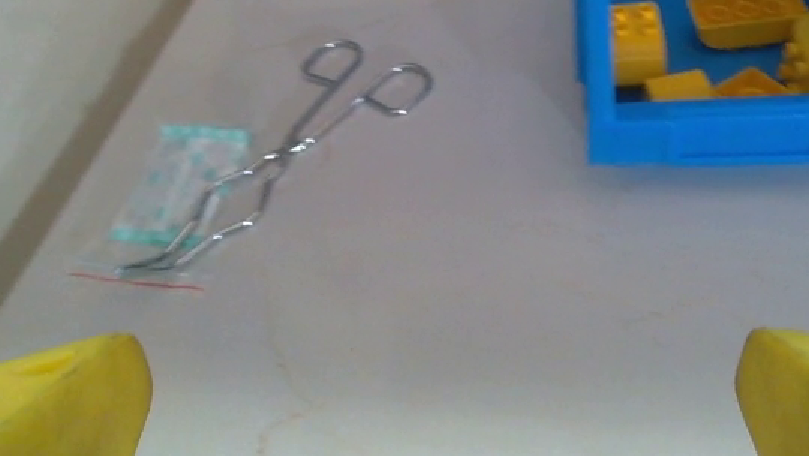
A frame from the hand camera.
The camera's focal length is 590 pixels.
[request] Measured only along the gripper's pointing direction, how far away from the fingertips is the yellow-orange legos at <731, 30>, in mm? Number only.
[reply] 283
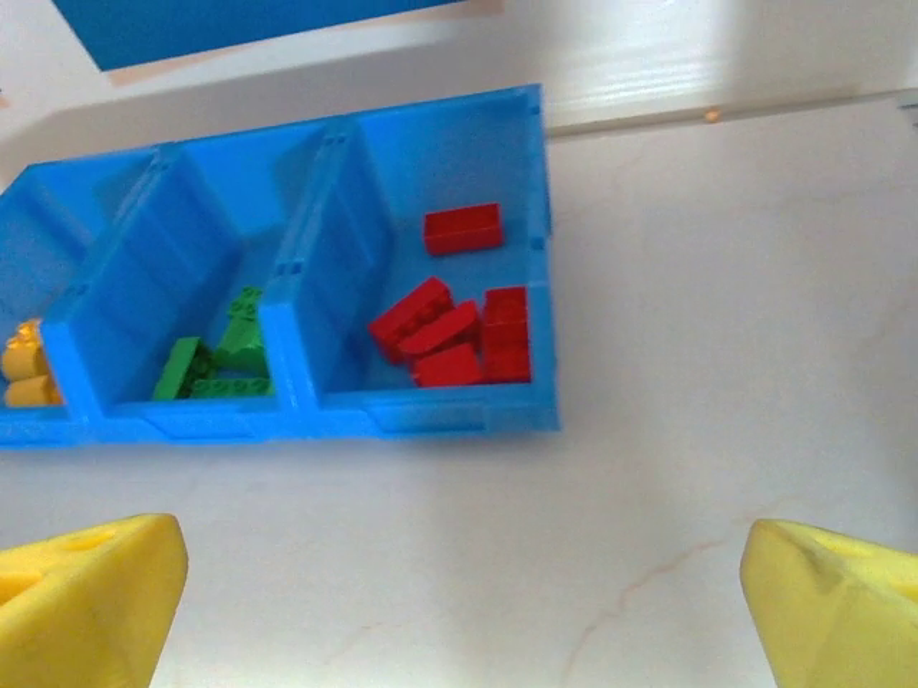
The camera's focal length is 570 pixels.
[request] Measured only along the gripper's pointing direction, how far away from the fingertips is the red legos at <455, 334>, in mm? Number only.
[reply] 270
